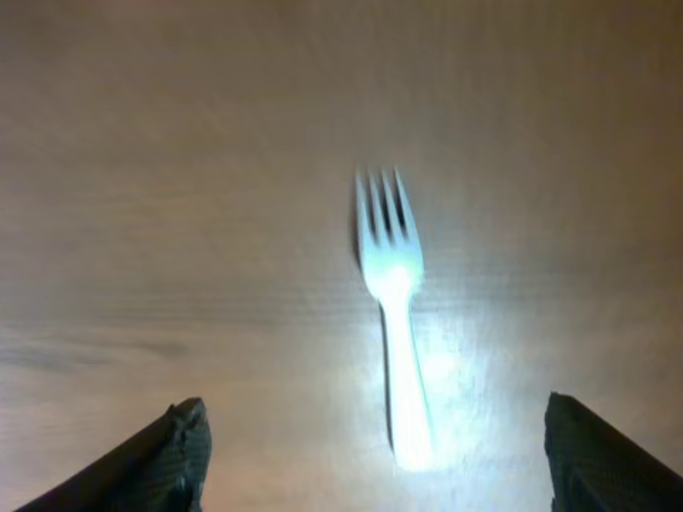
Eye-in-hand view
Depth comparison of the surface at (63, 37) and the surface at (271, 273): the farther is the surface at (271, 273).
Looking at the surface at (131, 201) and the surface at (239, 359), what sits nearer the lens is the surface at (131, 201).
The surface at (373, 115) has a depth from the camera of 179 mm.
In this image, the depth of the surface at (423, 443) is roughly 250 mm.
